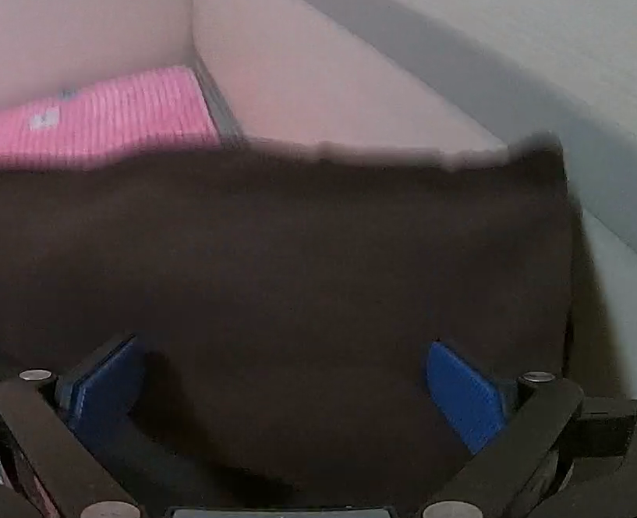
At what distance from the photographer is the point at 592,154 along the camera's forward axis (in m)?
0.265

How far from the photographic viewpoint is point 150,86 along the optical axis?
1.304 meters

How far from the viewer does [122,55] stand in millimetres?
1251

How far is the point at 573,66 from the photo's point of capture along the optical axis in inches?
10.41

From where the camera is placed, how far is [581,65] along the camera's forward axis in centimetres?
25.8

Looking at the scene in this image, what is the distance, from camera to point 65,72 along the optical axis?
1.229 metres

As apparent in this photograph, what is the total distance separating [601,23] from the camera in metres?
0.236
